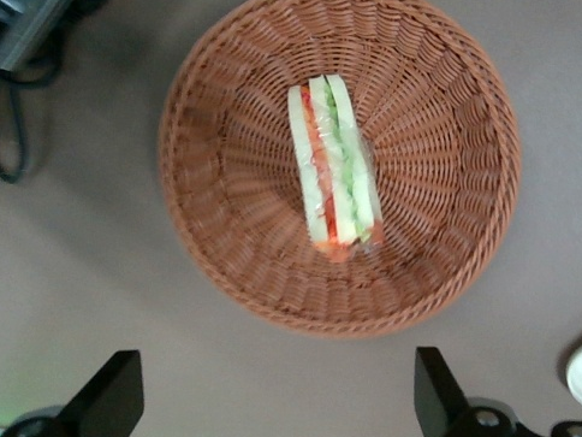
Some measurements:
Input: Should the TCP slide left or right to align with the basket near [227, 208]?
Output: left
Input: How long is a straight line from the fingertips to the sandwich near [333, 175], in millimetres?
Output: 179 mm
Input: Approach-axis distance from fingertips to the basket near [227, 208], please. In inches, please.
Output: 11 in
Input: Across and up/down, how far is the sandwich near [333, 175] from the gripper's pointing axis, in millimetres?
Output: 9 mm right, 42 mm up
